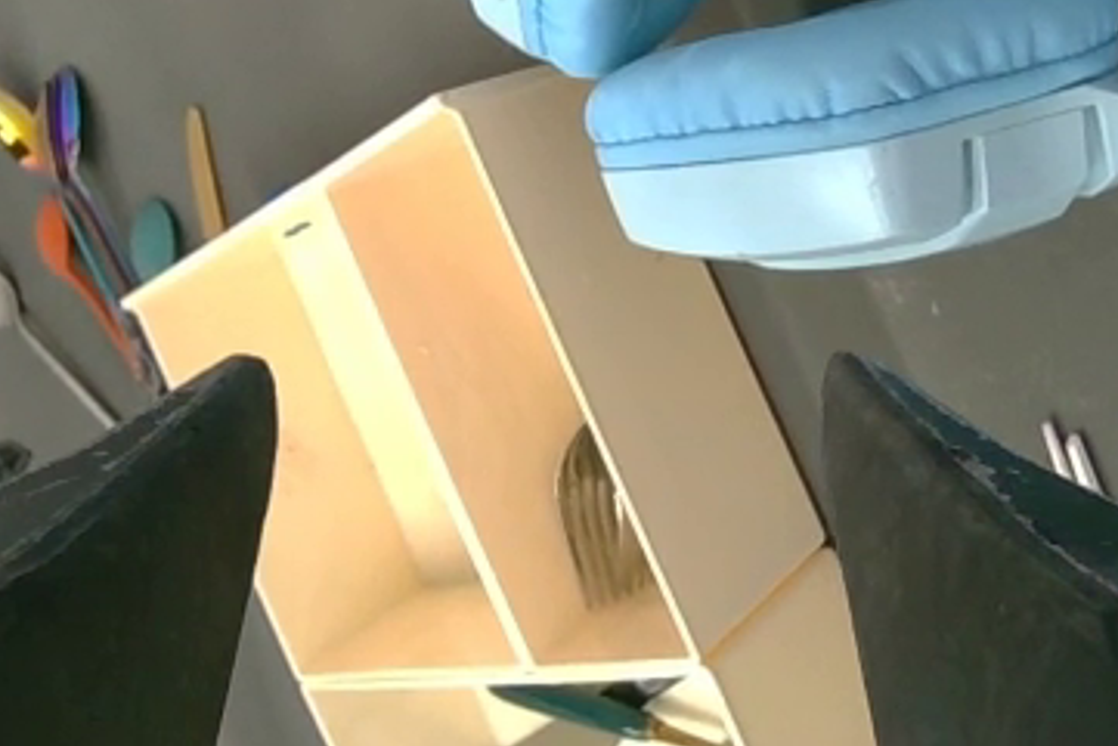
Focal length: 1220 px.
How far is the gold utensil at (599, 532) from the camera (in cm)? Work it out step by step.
True size: about 5.2 cm
Endpoints: (570, 444), (622, 599)
Apparent size = sqrt((622 - 570)^2 + (599 - 444)^2) = 163 px
Distance from the camera = focal length * true size / apparent size = 1220 * 5.2 / 163 = 38.9 cm
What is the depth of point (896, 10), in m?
0.224
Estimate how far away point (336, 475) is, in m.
0.501
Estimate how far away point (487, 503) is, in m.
0.376
